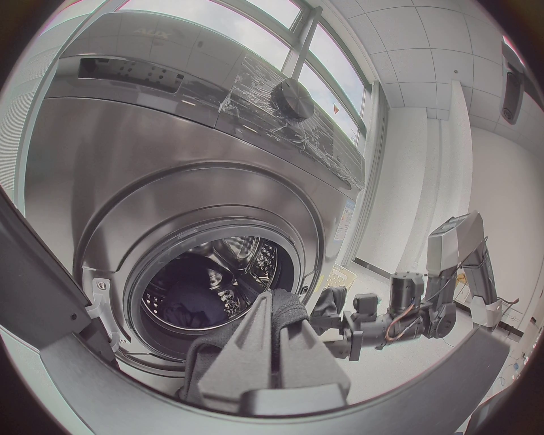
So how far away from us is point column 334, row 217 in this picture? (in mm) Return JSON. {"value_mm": 293}
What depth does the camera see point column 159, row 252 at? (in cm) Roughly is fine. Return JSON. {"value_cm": 13}
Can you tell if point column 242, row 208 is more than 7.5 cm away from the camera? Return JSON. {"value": true}
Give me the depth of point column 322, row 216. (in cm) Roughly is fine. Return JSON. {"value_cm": 26}
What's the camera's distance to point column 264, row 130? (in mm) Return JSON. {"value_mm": 151}
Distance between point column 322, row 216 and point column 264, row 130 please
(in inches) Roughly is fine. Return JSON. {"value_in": 7}
